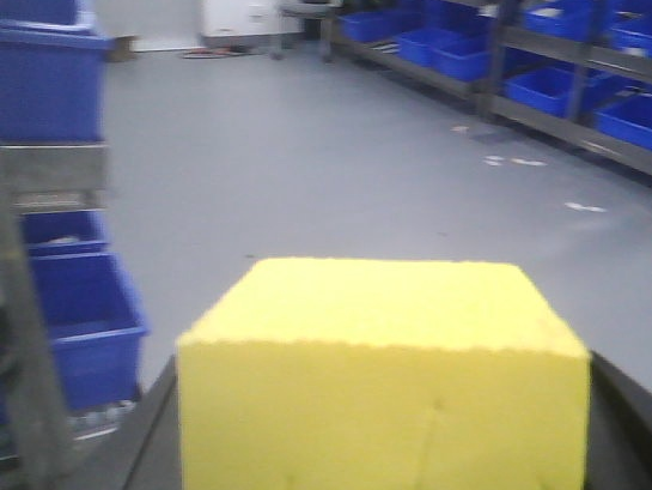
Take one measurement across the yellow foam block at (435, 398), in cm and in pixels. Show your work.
Physical size ≈ 5.3 cm
Opposite edges: (180, 398), (589, 398)
Size in the image = 589 - 180 = 409 px
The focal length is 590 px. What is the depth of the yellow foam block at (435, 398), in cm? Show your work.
Depth = focal length × physical size / size in the image = 590 × 5.3 / 409 = 7.6 cm
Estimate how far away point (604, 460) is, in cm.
8.8
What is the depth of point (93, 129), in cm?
83.6
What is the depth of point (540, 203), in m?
2.551
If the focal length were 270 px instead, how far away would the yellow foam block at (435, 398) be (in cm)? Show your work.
Depth = focal length × physical size / size in the image = 270 × 5.3 / 409 = 3.5 cm
